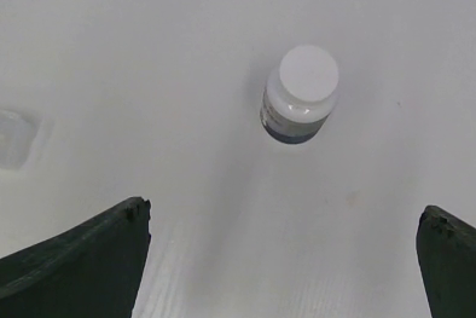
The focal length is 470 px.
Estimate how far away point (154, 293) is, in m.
0.336
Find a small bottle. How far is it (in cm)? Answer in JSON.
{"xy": [300, 96], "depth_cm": 29.5}
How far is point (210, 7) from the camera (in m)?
0.395
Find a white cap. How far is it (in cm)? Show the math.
Pixel: (307, 67)
Endpoints: (279, 74), (338, 74)
Apparent span = 338 - 279 = 59 px
Physical span ≈ 3.8 cm
Distance = focal length * physical span / apparent span = 470 * 3.8 / 59 = 30.3 cm
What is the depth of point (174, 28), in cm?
38.6
